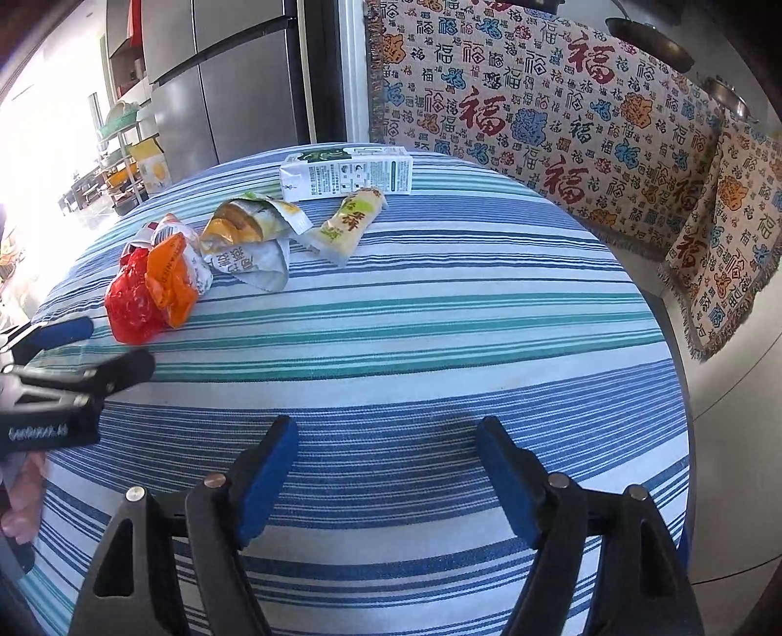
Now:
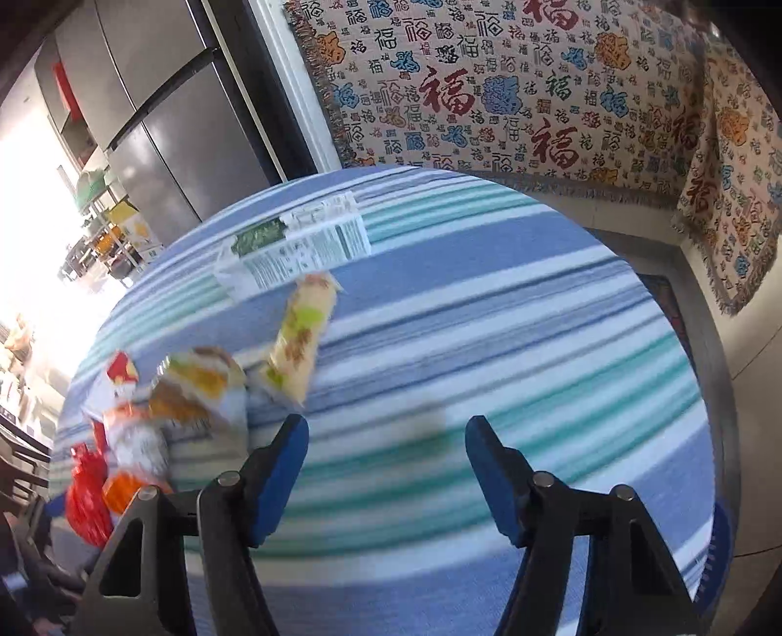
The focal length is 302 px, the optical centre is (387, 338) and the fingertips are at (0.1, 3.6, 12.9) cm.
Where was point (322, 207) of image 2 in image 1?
[380, 150]
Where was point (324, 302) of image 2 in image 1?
[374, 204]
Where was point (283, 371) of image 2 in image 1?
[338, 230]
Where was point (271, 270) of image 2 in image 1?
[328, 181]
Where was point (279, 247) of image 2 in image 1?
[344, 163]
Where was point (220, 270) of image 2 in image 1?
[286, 169]
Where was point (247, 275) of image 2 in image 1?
[306, 180]
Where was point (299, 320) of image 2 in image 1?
[356, 207]
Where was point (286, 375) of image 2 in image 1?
[339, 232]
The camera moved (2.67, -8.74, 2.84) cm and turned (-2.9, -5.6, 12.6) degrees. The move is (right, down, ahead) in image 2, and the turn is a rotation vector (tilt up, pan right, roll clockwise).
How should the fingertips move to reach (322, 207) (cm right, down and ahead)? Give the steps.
Same point in image 1: (380, 150)
Lens distortion: too large to triangulate
Depth by eye: about 20.3 cm
Right of the camera: about -4.8 cm
Down from the camera: about -9.6 cm
Offset = (right, down, depth) - fingertips = (-4.8, -9.6, 20.3) - (0.1, 3.6, 12.9) = (-4.9, -13.2, 7.4) cm
Between the fingers? no
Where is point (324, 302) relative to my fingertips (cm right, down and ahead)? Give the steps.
Same point in image 1: (374, 204)
Lens distortion: too large to triangulate
Depth by eye: about 17.9 cm
Right of the camera = (x - centre x) * depth / focal length = (324 - 387) * 17.9 / 302 = -3.7 cm
Down from the camera = (y - centre y) * depth / focal length = (302 - 338) * 17.9 / 302 = -2.1 cm
Offset = (right, down, depth) - fingertips = (-3.7, -2.1, 17.9) - (0.1, 3.6, 12.9) = (-3.8, -5.7, 5.0) cm
Between the fingers? no
